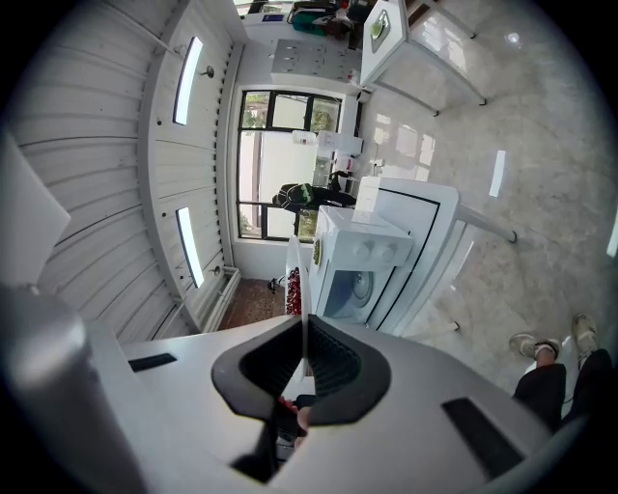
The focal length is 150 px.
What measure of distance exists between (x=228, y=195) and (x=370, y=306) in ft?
11.398

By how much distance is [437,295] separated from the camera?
0.902m

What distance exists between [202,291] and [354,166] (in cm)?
394.4

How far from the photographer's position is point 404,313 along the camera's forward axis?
409 millimetres

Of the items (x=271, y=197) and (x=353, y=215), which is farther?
(x=271, y=197)

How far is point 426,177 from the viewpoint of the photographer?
1068mm

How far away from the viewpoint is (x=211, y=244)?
2.879m

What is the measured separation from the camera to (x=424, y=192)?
1.155ft

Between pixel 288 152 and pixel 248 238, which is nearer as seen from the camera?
pixel 288 152

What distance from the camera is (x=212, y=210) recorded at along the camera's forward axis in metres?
2.767

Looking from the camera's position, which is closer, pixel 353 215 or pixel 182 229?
pixel 353 215

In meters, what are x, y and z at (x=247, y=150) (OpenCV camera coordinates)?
(-1.376, -2.130, 2.795)

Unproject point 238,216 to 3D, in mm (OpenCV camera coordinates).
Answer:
(-1800, -745, 3449)

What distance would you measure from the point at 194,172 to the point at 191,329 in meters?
2.758

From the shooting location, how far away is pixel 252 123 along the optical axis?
2.513 meters

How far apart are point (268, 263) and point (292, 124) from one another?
3.363 m

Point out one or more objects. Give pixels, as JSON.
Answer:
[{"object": "plate", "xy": [293, 274]}]

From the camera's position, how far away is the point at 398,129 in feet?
4.513
